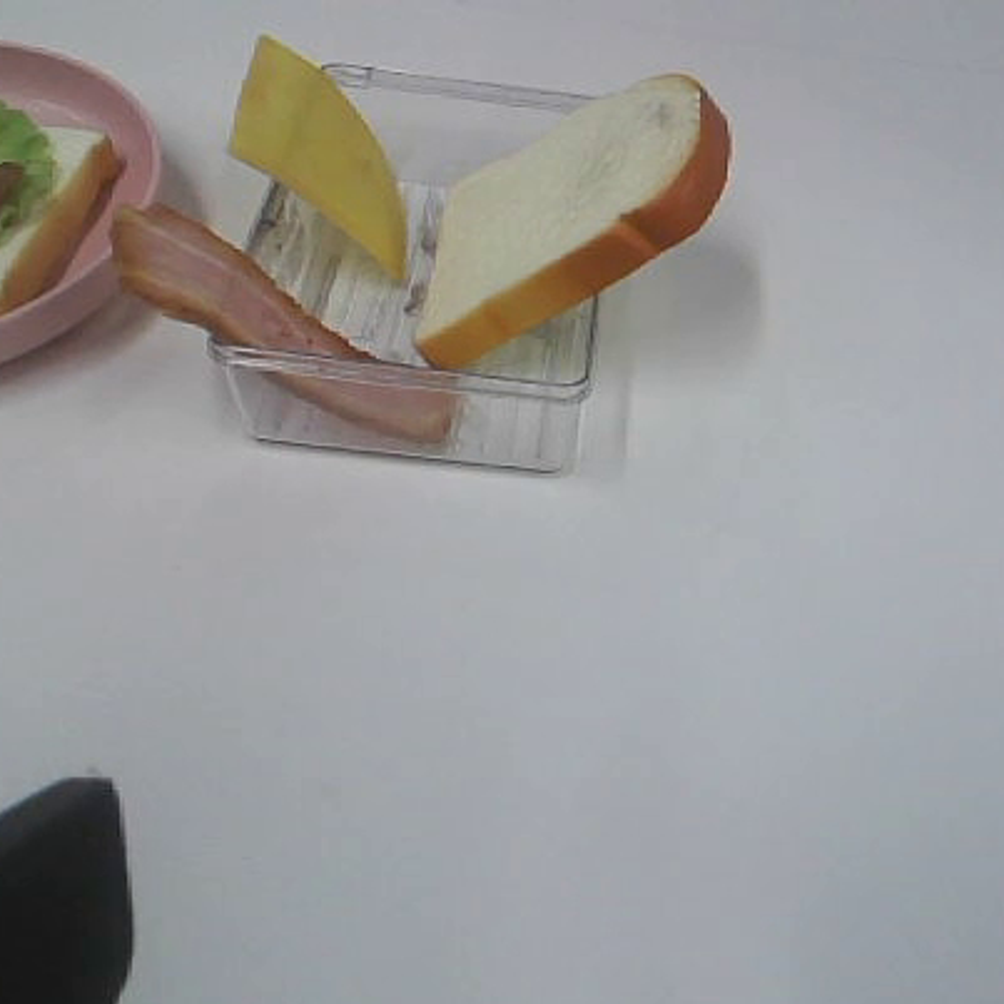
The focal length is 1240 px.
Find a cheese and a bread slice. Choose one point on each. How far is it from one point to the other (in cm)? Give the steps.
Cheese: at (330, 150), depth: about 50.2 cm
Bread slice: at (579, 213), depth: about 44.7 cm
Difference across the image: about 11.0 cm
Depth difference = 50.2 - 44.7 = 5.5 cm
Distance = sqrt(difference across the image^2 + depth difference^2) = sqrt(11.0^2 + 5.5^2) = 12.3 cm
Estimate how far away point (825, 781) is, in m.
0.39
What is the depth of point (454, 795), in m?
0.37
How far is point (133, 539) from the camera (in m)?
0.42
